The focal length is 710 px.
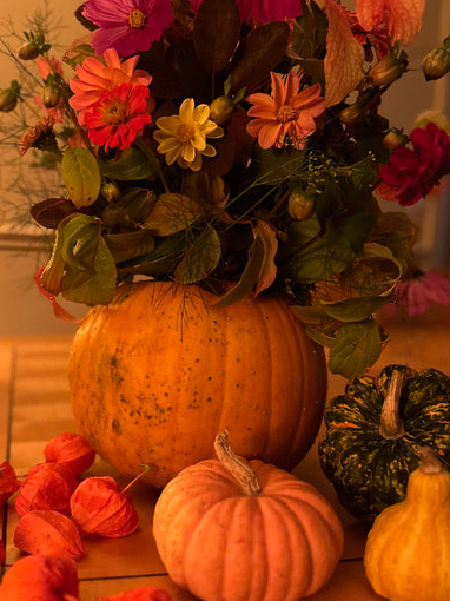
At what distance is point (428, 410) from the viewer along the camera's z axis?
0.68m

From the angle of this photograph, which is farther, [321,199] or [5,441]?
[5,441]

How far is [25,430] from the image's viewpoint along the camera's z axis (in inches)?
38.5

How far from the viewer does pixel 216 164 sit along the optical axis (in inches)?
25.7

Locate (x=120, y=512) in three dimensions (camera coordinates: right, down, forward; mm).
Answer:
(-94, 190, 637)

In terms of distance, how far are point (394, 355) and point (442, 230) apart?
12.4 ft

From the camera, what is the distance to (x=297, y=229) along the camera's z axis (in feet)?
2.29

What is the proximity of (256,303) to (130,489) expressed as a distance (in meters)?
0.25

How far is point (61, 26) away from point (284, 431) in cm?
59

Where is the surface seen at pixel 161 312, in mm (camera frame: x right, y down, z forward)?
(-61, 12, 687)

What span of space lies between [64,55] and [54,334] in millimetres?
1201

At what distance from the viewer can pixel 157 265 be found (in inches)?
27.1

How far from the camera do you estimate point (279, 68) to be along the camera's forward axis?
28.1 inches

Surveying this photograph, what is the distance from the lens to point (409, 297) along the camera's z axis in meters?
0.99

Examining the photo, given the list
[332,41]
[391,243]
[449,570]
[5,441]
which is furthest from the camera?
[5,441]

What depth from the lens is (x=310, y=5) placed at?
0.67 m

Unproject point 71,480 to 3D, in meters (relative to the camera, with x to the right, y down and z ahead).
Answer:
(-0.16, 0.18, 0.72)

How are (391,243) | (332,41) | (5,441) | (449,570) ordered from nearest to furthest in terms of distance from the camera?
(449,570)
(332,41)
(391,243)
(5,441)

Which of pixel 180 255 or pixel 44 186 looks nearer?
pixel 180 255

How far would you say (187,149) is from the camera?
63 centimetres

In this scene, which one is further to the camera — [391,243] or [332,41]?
[391,243]

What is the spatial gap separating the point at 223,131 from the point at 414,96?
1.87 feet

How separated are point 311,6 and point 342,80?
0.09 m
